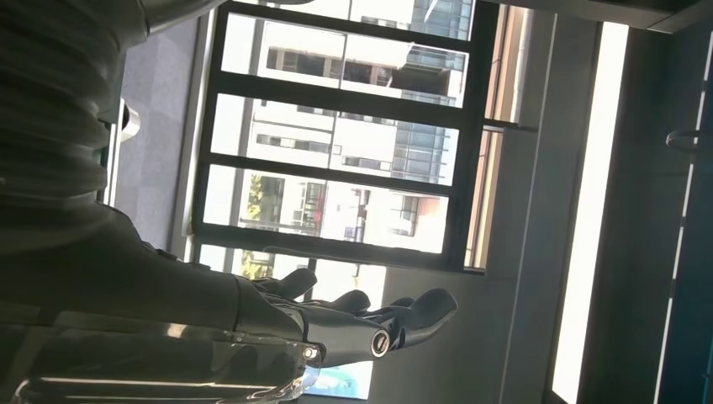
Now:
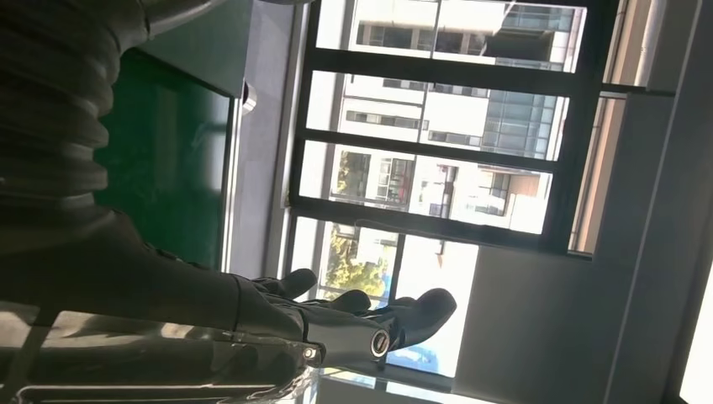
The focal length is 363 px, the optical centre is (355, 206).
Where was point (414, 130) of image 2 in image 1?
[327, 156]
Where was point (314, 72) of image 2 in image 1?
[220, 95]
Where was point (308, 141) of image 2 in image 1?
[213, 166]
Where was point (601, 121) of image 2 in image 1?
[487, 151]
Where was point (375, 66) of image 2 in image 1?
[283, 92]
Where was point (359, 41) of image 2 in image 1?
[271, 66]
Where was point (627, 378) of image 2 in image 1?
[517, 379]
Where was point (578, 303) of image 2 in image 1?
[475, 315]
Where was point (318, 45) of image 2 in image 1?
[223, 68]
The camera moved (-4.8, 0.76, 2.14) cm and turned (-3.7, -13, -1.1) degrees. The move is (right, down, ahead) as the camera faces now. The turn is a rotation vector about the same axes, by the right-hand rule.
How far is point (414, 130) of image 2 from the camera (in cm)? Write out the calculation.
In image 1: (327, 156)
Lens distortion: small
Corrected for the turn = (327, 156) rotated by (3.7, 13, 1.1) degrees = (411, 131)
Disparity in x = 411 - 414 = -3 px, too small to triangulate
Depth by eye: about 273.4 cm
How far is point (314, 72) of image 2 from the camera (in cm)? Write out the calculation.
In image 1: (220, 95)
Lens distortion: small
Corrected for the turn = (220, 95) rotated by (3.7, 13, 1.1) degrees = (308, 74)
Disparity in x = 308 - 314 = -6 px, too small to triangulate
Depth by eye: about 286.4 cm
